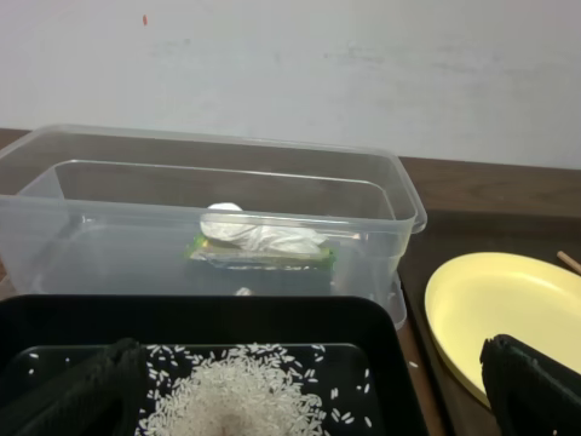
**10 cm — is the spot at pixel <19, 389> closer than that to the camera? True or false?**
False.

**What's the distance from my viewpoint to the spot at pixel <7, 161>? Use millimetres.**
301 mm.

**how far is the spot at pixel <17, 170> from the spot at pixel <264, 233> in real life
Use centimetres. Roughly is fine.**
20 cm.

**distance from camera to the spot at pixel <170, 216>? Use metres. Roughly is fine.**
0.25 m.

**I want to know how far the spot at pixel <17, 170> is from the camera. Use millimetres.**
311 mm.

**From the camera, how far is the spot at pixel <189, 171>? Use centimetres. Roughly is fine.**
38 cm.

